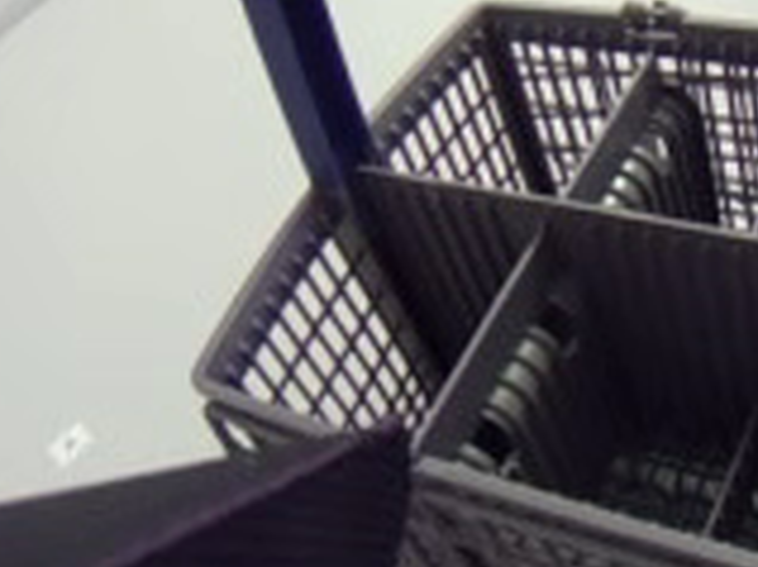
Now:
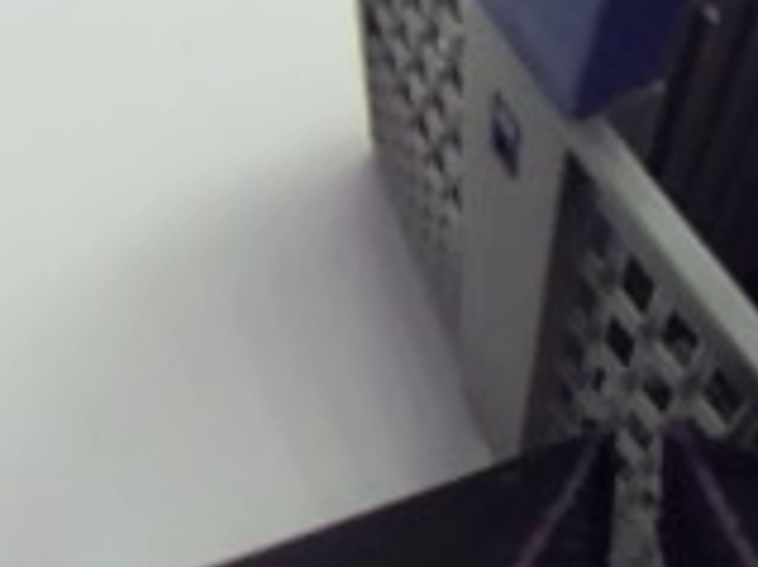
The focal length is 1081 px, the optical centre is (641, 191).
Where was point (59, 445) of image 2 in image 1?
out of view
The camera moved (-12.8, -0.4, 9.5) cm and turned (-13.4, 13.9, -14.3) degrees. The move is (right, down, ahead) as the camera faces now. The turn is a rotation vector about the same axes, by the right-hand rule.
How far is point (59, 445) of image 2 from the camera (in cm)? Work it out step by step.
Same point in image 1: out of view, so can't triangulate
Depth: about 18.0 cm
